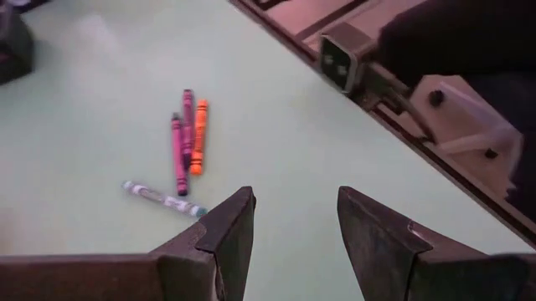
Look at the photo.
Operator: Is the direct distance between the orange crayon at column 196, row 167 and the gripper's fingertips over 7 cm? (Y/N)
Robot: Y.
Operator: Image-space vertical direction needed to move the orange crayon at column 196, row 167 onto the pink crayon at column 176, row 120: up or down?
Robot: Up.
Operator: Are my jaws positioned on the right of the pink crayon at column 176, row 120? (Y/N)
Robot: Y.
